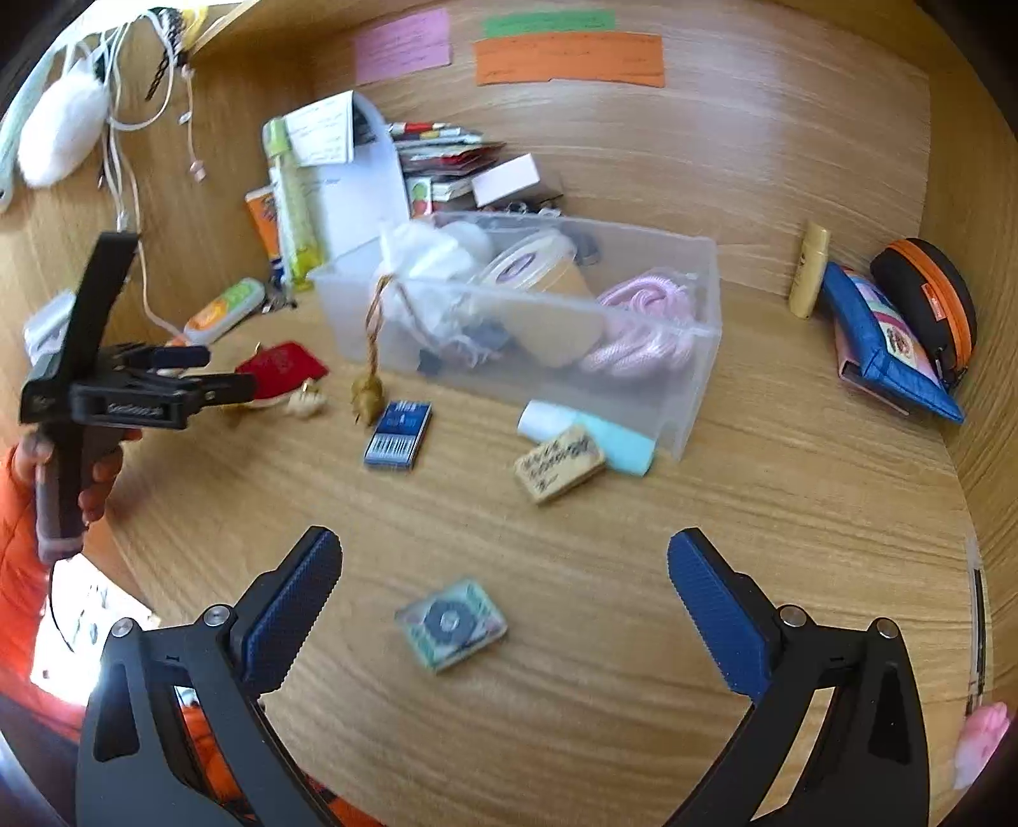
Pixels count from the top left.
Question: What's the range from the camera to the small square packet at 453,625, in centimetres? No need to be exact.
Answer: Roughly 13 centimeters.

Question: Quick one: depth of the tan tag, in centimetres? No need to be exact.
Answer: It's about 18 centimeters away.

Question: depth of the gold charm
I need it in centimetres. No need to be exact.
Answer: Roughly 23 centimeters from the viewpoint.

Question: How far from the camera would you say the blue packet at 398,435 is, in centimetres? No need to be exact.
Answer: That's 21 centimeters.

